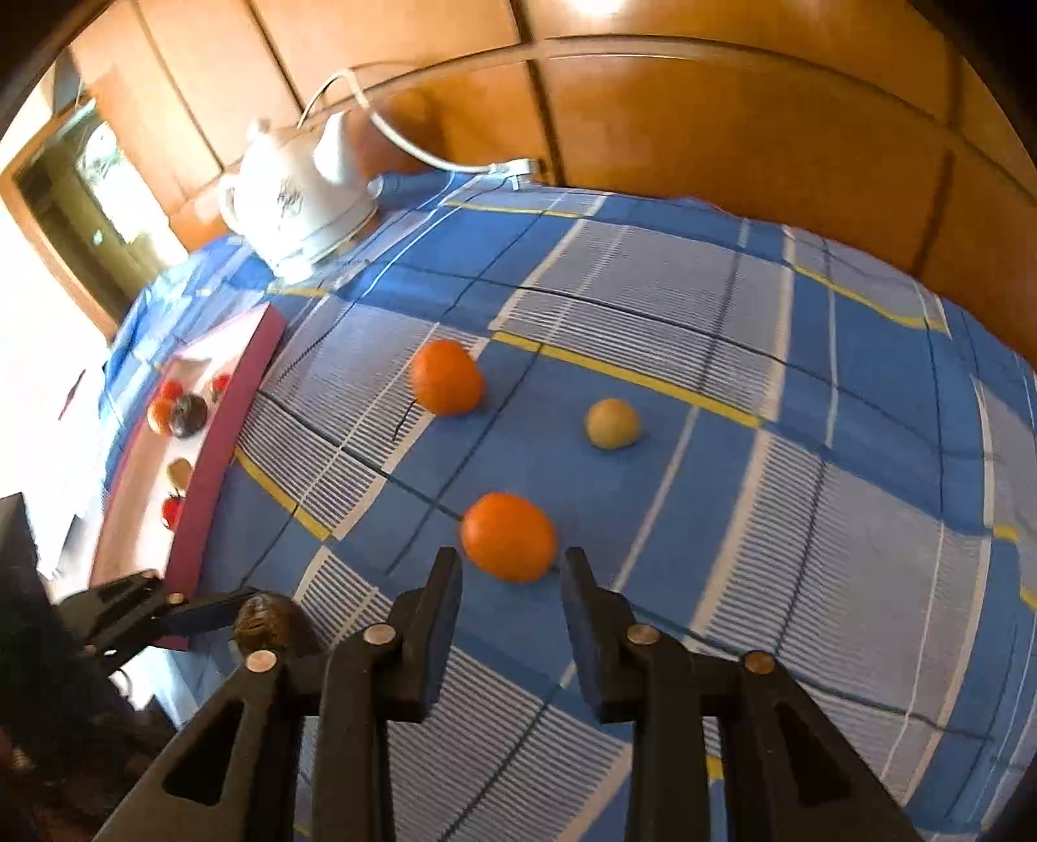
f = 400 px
| the white ceramic kettle @ (x=297, y=197) camera distance | 12 inches |
| the pale yellowish round fruit @ (x=614, y=425) width estimate | 1 inch |
| which farther the pale yellowish round fruit @ (x=614, y=425) or the small orange @ (x=509, y=539) | the pale yellowish round fruit |
